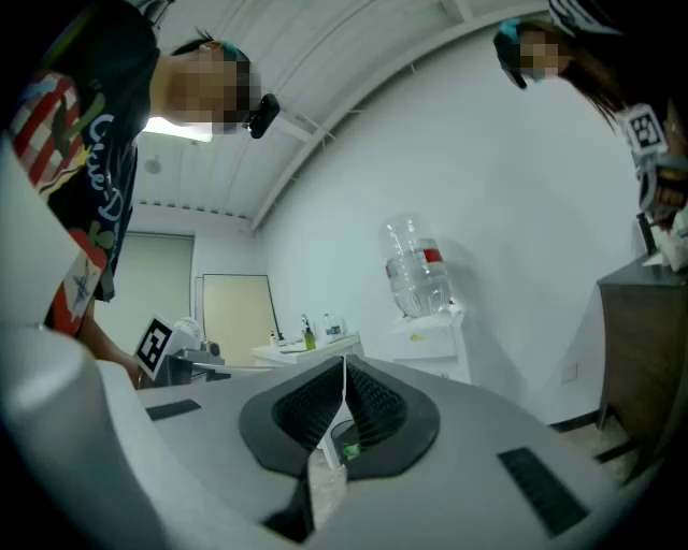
The camera depth at the surface at x=249, y=319 is 1.62m.
The estimated distance from the surface at x=369, y=232 to the surface at x=267, y=309 is 1.53m.
Of the surface at x=435, y=326 and the surface at x=369, y=276, the more distant from the viewpoint is the surface at x=369, y=276.
The camera sees the surface at x=326, y=289 at a depth of 1.21m.
The surface at x=369, y=232 appears at a camera distance of 0.94m.
The distance between the lens and the surface at x=203, y=286 is 1.40m.
